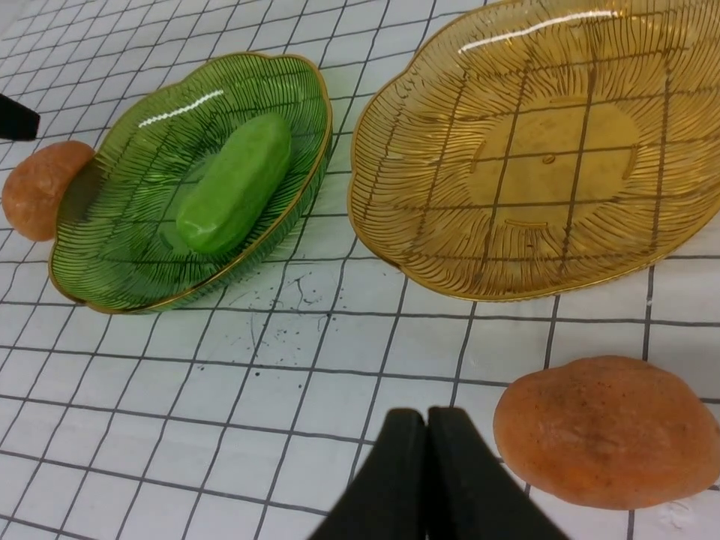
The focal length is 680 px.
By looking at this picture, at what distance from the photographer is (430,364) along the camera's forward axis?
383 millimetres

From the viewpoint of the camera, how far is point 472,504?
82 mm

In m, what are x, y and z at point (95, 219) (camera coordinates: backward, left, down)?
(-0.580, 0.217, -0.042)

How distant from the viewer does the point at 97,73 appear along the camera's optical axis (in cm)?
77.5

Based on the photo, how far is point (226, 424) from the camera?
1.393 feet

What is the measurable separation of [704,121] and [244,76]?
36.1cm

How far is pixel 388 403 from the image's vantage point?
1.249 feet

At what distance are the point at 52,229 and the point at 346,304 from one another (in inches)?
11.57

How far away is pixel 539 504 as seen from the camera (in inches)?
12.35

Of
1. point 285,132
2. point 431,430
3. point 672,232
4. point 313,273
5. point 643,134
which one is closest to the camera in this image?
point 431,430

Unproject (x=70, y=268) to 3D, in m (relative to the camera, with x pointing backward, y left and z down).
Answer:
(-0.536, 0.220, -0.001)

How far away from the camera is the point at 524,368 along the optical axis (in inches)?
13.97

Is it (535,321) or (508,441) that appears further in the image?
(535,321)

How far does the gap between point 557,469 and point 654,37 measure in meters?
0.299

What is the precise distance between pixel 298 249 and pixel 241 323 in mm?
65

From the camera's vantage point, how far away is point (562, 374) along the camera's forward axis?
11.12 inches

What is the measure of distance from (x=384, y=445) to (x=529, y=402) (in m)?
0.195

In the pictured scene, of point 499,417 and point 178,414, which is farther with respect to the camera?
point 178,414

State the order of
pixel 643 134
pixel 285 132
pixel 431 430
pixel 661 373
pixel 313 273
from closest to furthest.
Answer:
pixel 431 430, pixel 661 373, pixel 643 134, pixel 313 273, pixel 285 132

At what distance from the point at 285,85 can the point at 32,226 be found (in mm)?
240

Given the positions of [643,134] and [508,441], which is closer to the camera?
[508,441]

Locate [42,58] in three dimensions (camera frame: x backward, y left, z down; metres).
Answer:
(-0.865, 0.386, -0.258)

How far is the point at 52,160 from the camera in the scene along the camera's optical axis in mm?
591
